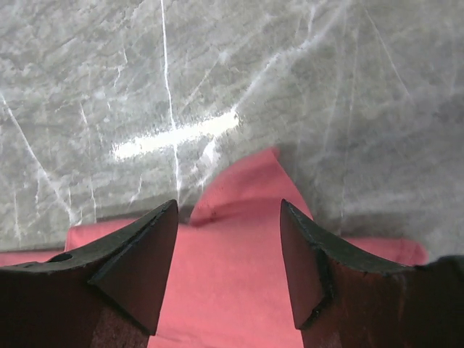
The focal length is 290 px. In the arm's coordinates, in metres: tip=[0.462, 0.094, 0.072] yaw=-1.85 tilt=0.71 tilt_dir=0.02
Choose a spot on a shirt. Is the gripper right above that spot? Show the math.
Shirt: pixel (246, 177)
Where the gripper would land: (247, 186)
Error right in the picture ≈ -0.001 m
Error up in the picture ≈ 0.005 m
Picture right, in the arm's axes = (cos(yaw), sin(yaw)) = (cos(-1.85), sin(-1.85)) = (-0.276, -0.961)
Picture up, in the arm's axes = (-sin(yaw), cos(yaw)) = (0.961, -0.276)
Move = error right · picture right + error up · picture up = -0.001 · (-0.276, -0.961) + 0.005 · (0.961, -0.276) = (0.005, 0.000) m
Goal = tip + move = (0.462, 0.094) + (0.005, 0.000) = (0.467, 0.094) m
Length of the move = √(0.005² + 0.000²) = 0.005 m
Lined up (within 0.02 m)? 0.005 < 0.02, so yes
